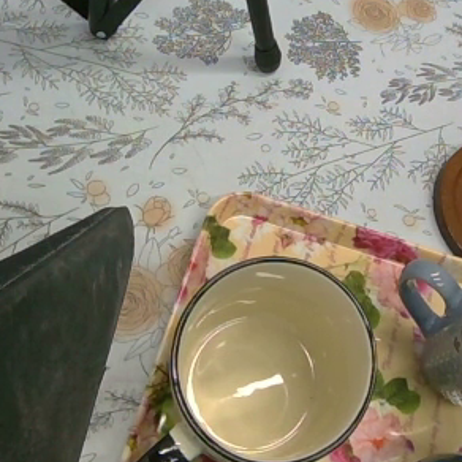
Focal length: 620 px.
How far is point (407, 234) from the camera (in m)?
0.412
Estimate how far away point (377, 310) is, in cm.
37.9
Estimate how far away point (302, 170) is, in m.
0.415
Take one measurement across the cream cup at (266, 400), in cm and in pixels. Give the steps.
Actual size ≈ 8.0 cm
Opposite edges: (169, 367), (352, 431)
Size in the image = √((352 - 169)² + (431 - 367)²) = 194 px
